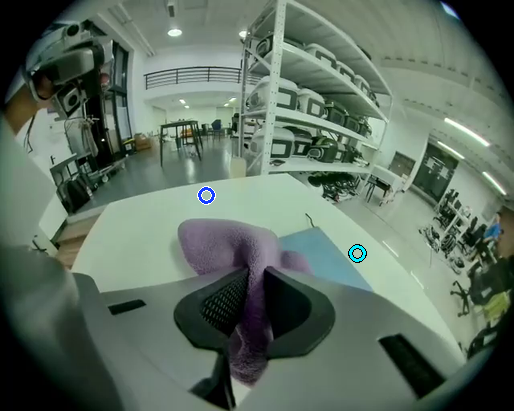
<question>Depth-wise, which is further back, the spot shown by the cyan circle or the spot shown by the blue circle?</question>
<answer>The spot shown by the blue circle</answer>
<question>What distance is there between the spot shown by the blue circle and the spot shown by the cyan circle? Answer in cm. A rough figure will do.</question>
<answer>33 cm</answer>
